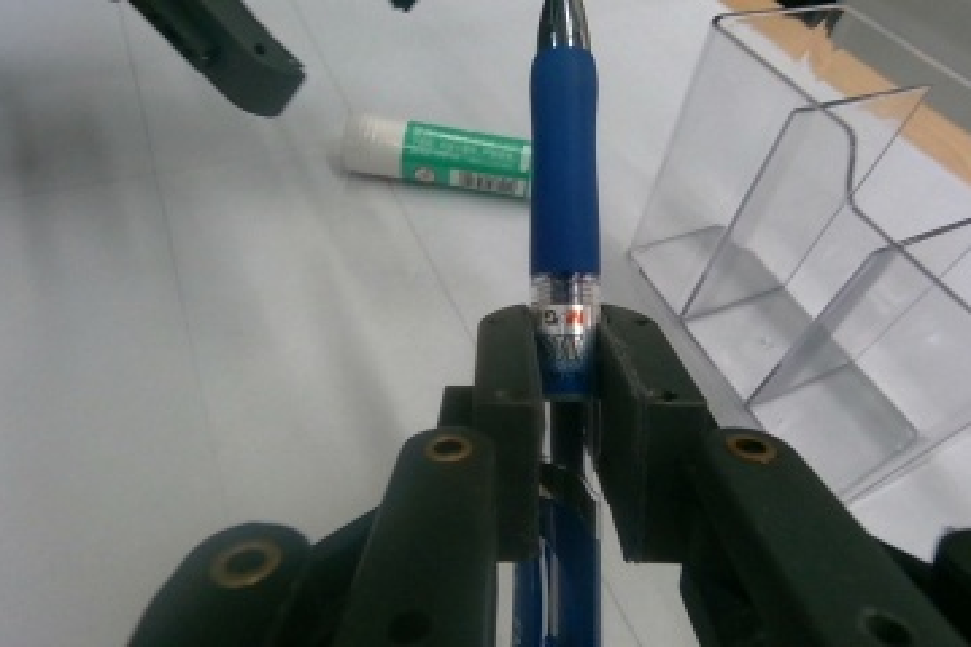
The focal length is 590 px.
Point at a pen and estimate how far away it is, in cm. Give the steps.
Pixel: (565, 198)
Edge pixels: (532, 199), (597, 199)
Size in the image = 597 - 532 = 65 px
Real size ≈ 1.1 cm
Depth = focal length * real size / size in the image = 590 * 1.1 / 65 = 10.0 cm
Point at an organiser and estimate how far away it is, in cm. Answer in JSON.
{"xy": [859, 241], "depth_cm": 15.1}
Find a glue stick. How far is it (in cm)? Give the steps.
Pixel: (411, 152)
Edge pixels: (433, 184), (442, 128)
Size in the image = sqrt((442 - 433)^2 + (184 - 128)^2) = 57 px
Real size ≈ 2.4 cm
Depth = focal length * real size / size in the image = 590 * 2.4 / 57 = 24.8 cm
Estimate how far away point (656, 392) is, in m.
0.075
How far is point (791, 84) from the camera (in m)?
0.158
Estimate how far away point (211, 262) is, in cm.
22.4
